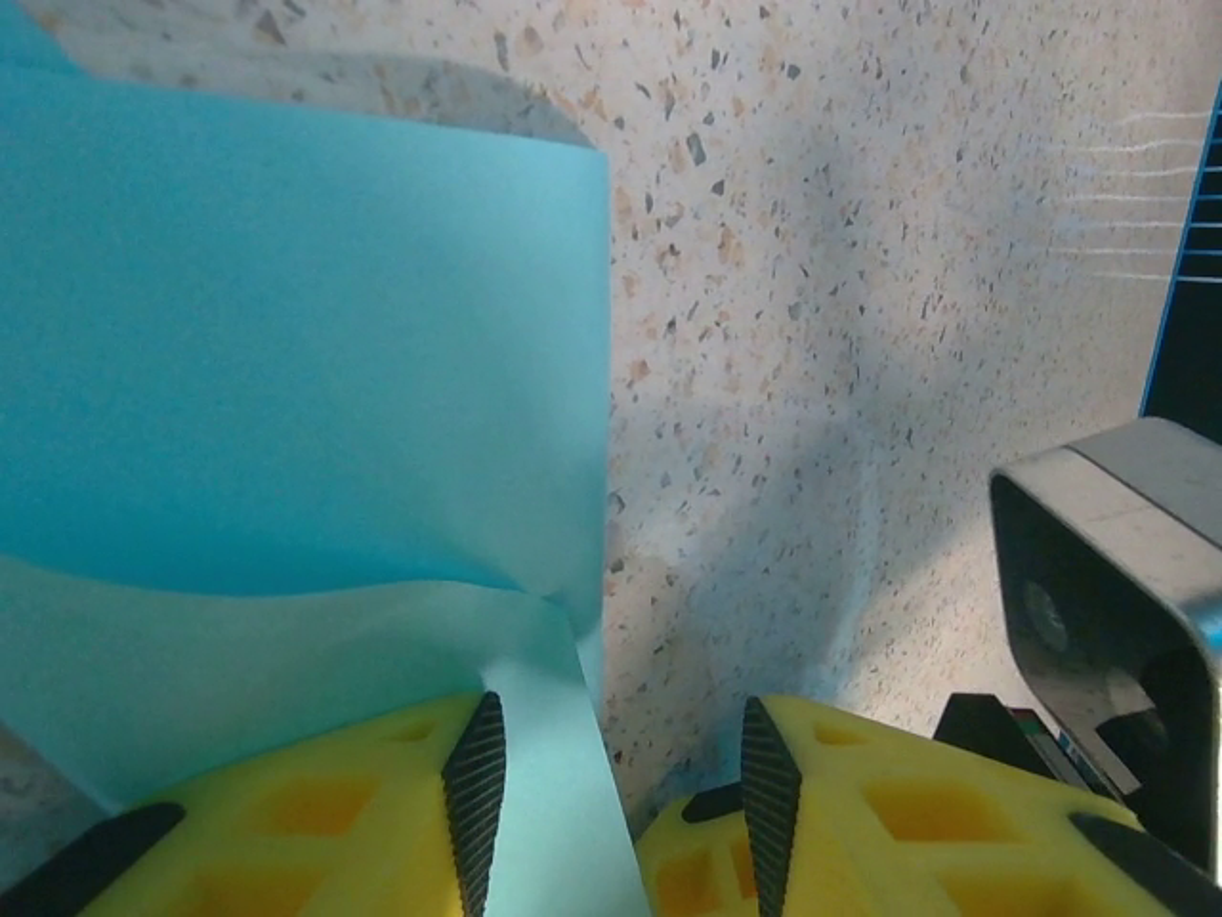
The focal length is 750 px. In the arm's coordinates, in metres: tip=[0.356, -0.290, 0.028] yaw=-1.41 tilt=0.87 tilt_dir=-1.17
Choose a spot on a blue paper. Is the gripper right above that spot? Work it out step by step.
Blue paper: pixel (35, 52)
Where the gripper would land: (546, 688)
Offset right in the picture ≈ -0.044 m
Offset up in the picture ≈ 0.072 m
Picture right, in the arm's axes = (cos(yaw), sin(yaw)) = (cos(-1.41), sin(-1.41)) = (0.160, -0.987)
Picture up, in the arm's axes = (-sin(yaw), cos(yaw)) = (0.987, 0.160)
Move = offset right · picture right + offset up · picture up = -0.044 · (0.160, -0.987) + 0.072 · (0.987, 0.160) = (0.064, 0.055) m
Target = tip + move = (0.356, -0.290) + (0.064, 0.055) = (0.420, -0.235) m
Distance to move = √(0.064² + 0.055²) = 0.084 m
Lined up (within 0.02 m)? 0.084 ≥ 0.02, so no
